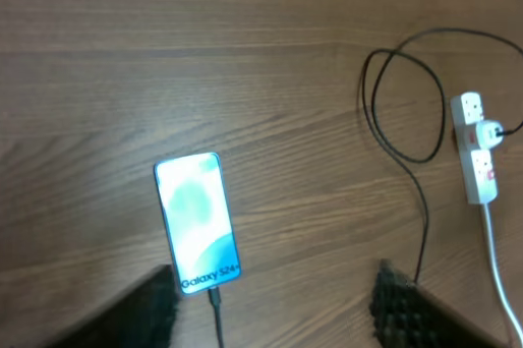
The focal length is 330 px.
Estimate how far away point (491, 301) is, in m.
0.642
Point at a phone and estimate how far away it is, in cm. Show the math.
Location: (188, 175)
Edges: (184, 156), (211, 287)
Size in pixels = √((211 - 184)² + (287 - 156)²) = 134 px
True size ≈ 15.9 cm
Depth = focal length × true size / size in pixels = 330 × 15.9 / 134 = 39.2 cm
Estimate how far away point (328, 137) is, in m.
0.491
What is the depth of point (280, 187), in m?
0.452
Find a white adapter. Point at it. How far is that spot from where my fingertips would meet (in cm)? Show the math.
Where the fingertips would meet: pixel (277, 282), depth ≈ 9.5 cm
White adapter: pixel (477, 138), depth ≈ 57.5 cm
Forward = object depth - fingertip depth = 57.5 - 9.5 = 48.0 cm
Right of the fingertips ≈ 34.5 cm
Down from the fingertips ≈ -8.0 cm
Total distance = √(forward² + right² + down²) = √(48.0² + 34.5² + (-8.0)²) = 59.7 cm
